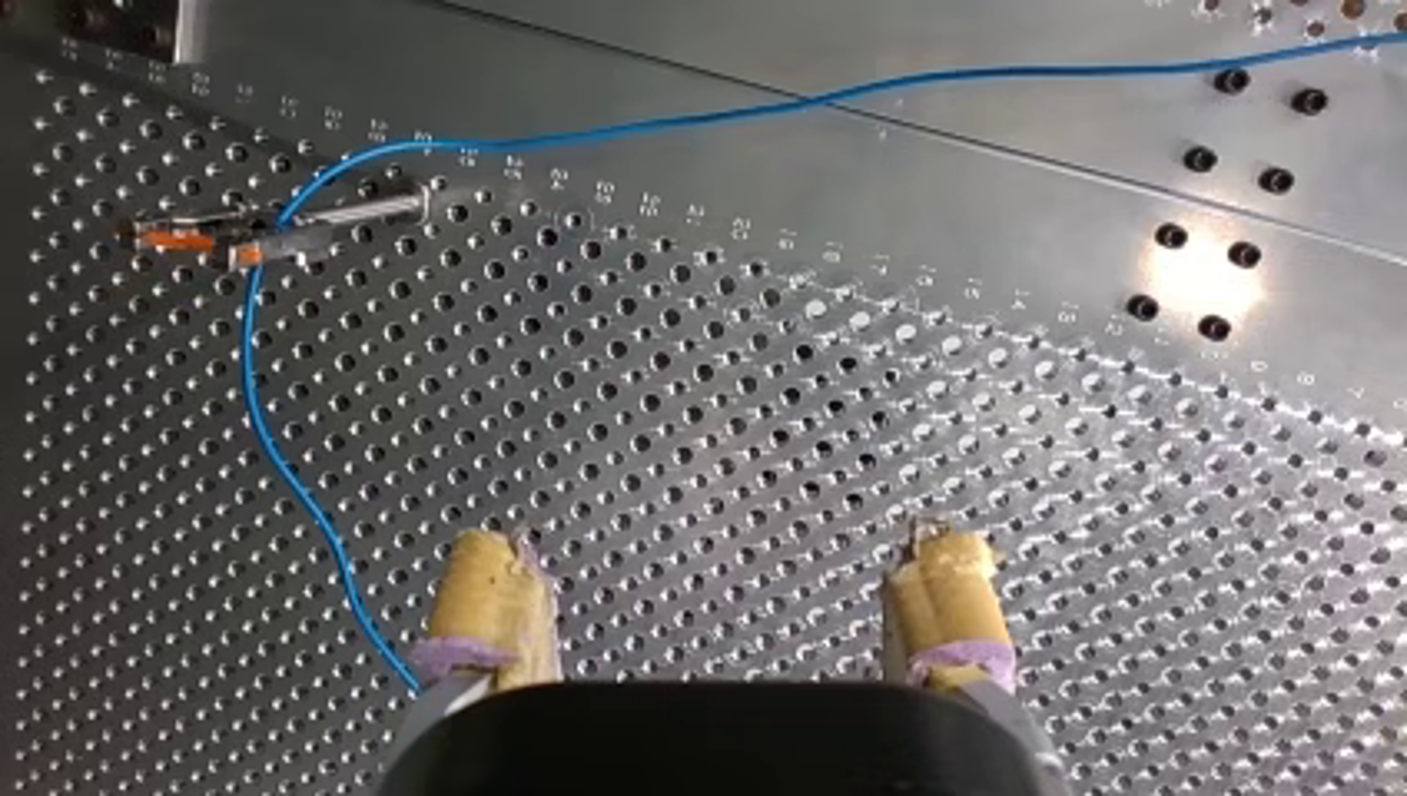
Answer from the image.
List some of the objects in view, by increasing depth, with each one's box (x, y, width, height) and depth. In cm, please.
1. metal clamp tool: [116, 189, 315, 80], 28.2 cm
2. black bolt: [1291, 90, 36, 26], 37.9 cm
3. black bolt: [1215, 70, 36, 26], 38.3 cm
4. black bolt: [1181, 146, 37, 26], 38.8 cm
5. black bolt: [1258, 166, 36, 30], 38.9 cm
6. black bolt: [1198, 315, 33, 27], 40.5 cm

